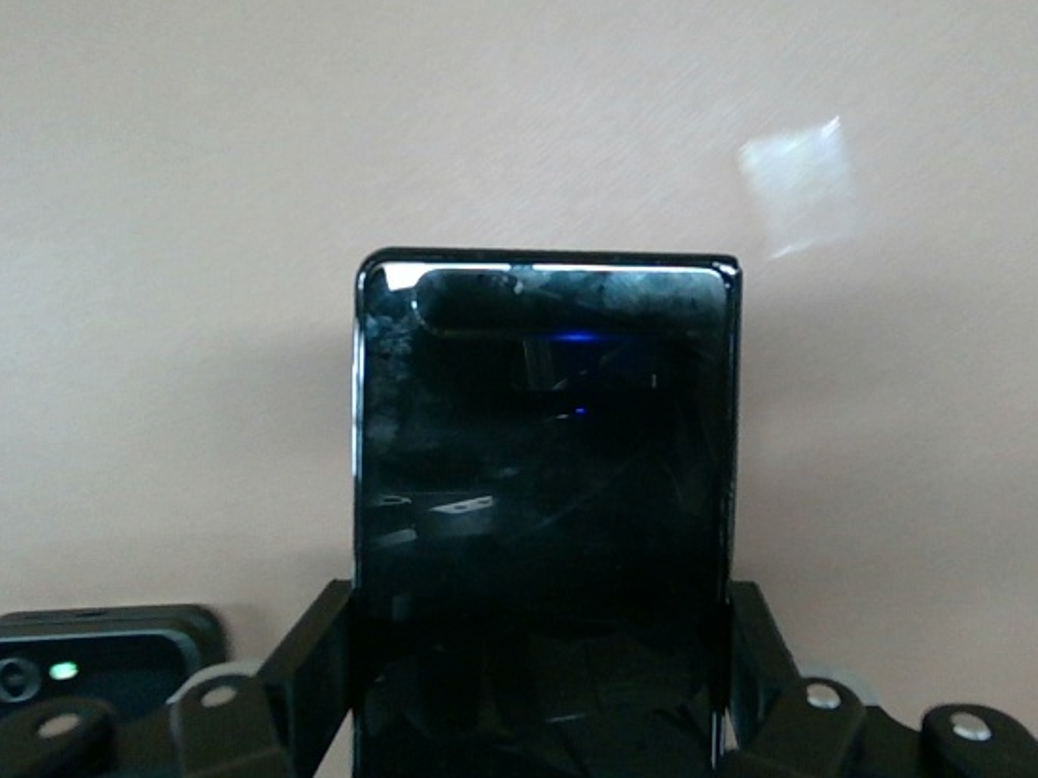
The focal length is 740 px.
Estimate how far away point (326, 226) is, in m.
0.20
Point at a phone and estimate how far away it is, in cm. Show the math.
Pixel: (542, 400)
Endpoints: (357, 512), (732, 520)
Apparent span = sqrt((732 - 357)^2 + (520 - 512)^2) = 375 px
Real span ≈ 6.8 cm
Distance = focal length * real span / apparent span = 740 * 6.8 / 375 = 13.4 cm
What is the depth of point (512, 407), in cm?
13.1
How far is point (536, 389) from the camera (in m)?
0.13
